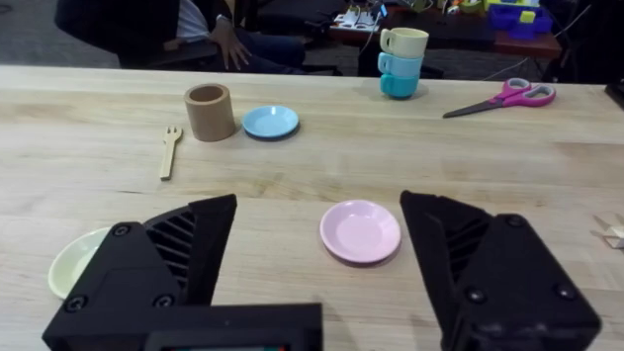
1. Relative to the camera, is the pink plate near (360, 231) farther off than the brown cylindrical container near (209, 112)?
No.
